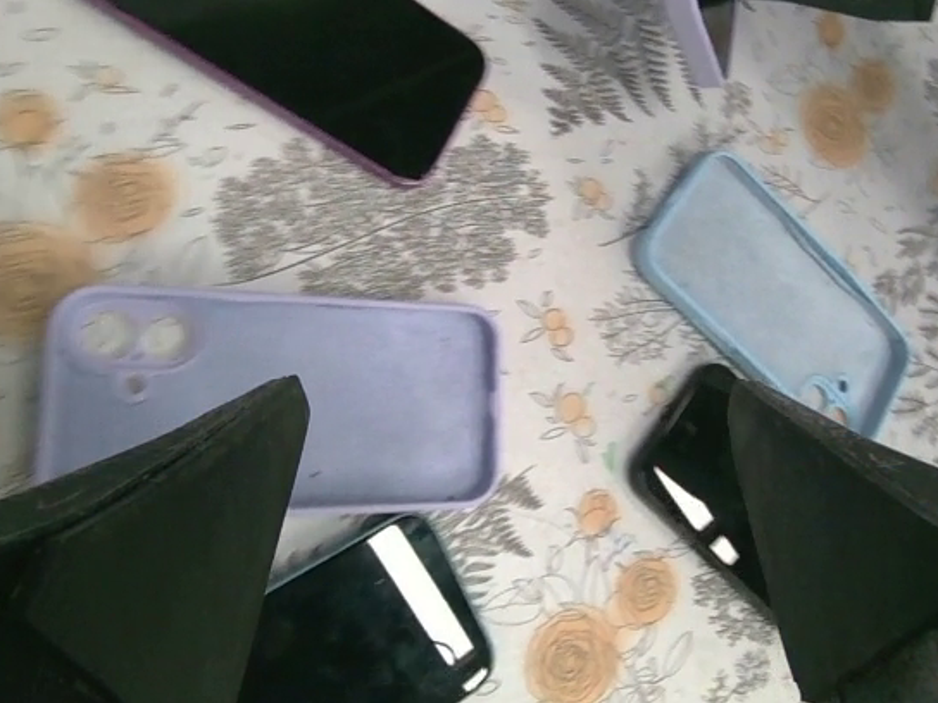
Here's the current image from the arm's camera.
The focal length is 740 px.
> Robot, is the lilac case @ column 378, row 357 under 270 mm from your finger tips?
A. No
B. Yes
B.
